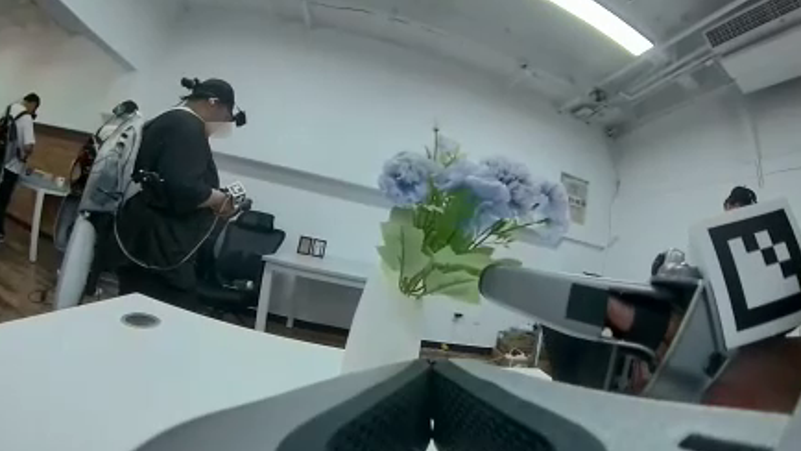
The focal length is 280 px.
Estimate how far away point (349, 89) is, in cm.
256.2
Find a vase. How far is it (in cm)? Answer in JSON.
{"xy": [386, 326], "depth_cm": 23.3}
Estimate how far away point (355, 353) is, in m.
0.23
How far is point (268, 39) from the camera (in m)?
2.35
